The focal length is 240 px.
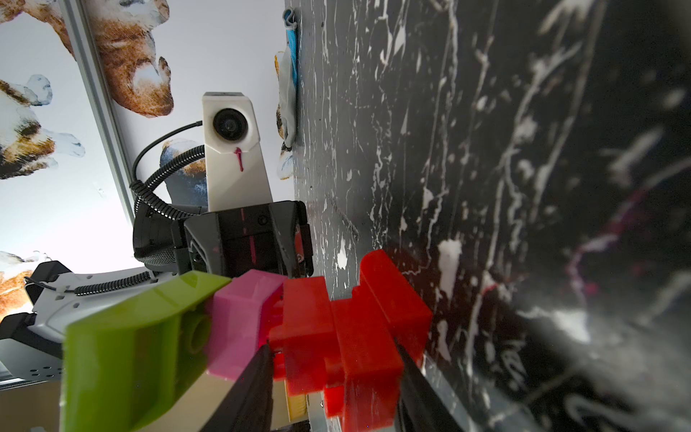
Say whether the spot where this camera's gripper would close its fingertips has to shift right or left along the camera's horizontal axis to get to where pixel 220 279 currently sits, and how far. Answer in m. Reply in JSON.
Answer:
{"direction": "left", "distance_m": 0.051}

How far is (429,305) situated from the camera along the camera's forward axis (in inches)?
3.47

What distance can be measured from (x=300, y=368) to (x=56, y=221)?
2.738 ft

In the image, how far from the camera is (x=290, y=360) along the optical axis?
7.7 centimetres

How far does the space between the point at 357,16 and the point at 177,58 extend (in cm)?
61.1

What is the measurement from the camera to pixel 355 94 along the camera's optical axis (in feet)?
0.455

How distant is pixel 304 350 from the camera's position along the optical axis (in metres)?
0.076

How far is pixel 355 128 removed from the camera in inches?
5.66

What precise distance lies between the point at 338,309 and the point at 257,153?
0.444 feet

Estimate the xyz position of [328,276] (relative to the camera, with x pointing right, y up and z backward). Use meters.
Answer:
(-0.008, -0.058, -0.263)

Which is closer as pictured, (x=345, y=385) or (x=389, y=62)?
(x=345, y=385)

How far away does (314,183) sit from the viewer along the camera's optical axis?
0.968ft

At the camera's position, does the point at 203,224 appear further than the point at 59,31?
No

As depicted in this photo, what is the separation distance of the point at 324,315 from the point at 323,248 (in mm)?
193

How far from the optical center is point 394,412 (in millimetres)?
79

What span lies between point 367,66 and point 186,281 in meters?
0.123

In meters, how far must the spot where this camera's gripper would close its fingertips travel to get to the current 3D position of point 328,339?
0.024

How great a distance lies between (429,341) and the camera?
90mm

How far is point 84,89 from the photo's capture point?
51.8 cm

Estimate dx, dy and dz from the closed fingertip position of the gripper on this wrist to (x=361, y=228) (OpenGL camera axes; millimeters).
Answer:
(15, 46, -55)

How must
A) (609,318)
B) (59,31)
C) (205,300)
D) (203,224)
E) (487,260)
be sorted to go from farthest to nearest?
(59,31) → (203,224) → (205,300) → (487,260) → (609,318)

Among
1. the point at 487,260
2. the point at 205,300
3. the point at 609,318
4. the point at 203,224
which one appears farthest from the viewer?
the point at 203,224

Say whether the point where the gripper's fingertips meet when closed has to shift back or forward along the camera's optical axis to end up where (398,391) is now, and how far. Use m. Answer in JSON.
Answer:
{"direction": "back", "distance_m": 0.020}

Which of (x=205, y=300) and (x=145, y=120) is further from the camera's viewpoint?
(x=145, y=120)

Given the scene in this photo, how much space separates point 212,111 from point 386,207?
4.84 inches

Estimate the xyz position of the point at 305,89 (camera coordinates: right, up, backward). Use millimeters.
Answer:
(-38, 148, -295)

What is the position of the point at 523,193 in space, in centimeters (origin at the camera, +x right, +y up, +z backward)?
(4.0, 0.5, -5.2)
